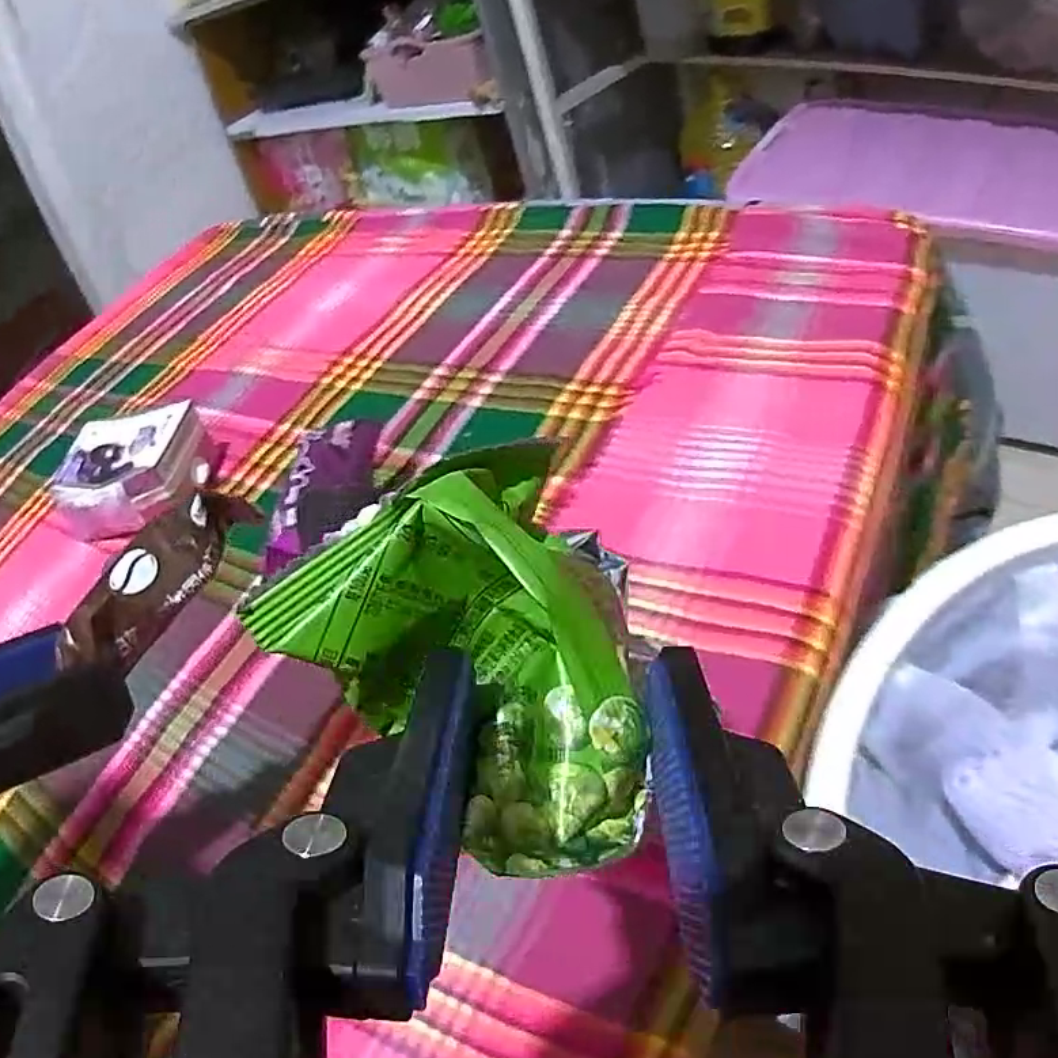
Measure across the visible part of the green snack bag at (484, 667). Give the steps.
Actual size ≈ 6.2 cm
Edge pixels: (375, 510), (618, 858)
Apparent size = √((618 − 375)² + (858 − 510)²) = 424 px
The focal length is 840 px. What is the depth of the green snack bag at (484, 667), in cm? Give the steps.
Depth = focal length × actual size ÷ apparent size = 840 × 6.2 ÷ 424 = 12.3 cm
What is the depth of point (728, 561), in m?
0.27
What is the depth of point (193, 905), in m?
0.07
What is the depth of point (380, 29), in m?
1.16
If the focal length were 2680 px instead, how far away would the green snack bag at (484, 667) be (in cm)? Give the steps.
Depth = focal length × actual size ÷ apparent size = 2680 × 6.2 ÷ 424 = 39.2 cm
